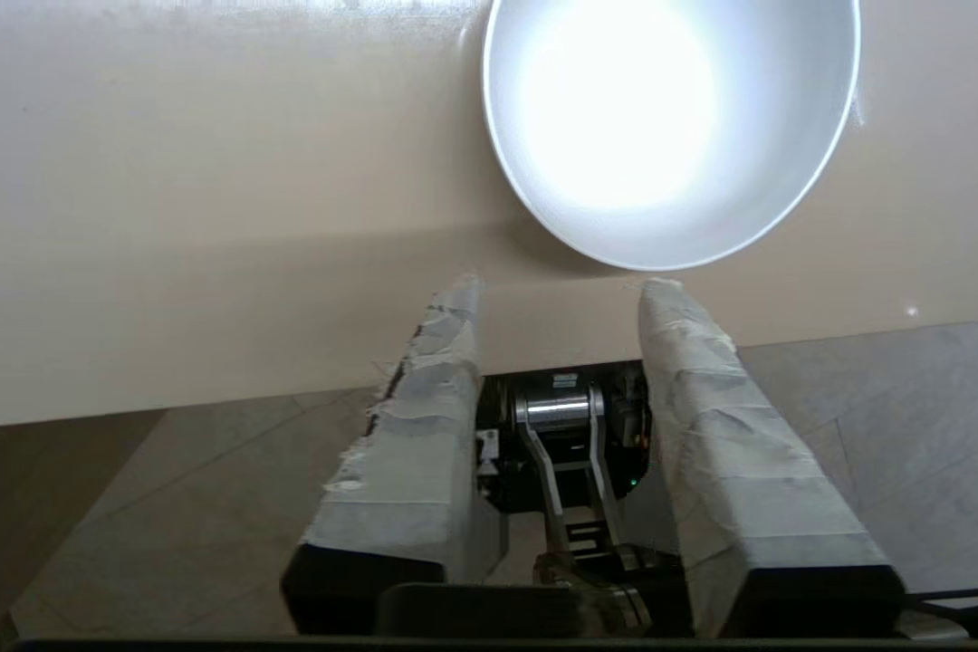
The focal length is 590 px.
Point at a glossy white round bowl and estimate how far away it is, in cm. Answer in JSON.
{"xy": [669, 102], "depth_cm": 21.4}
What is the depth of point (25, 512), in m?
0.683
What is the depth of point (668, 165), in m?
0.217
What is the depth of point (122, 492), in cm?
122.0
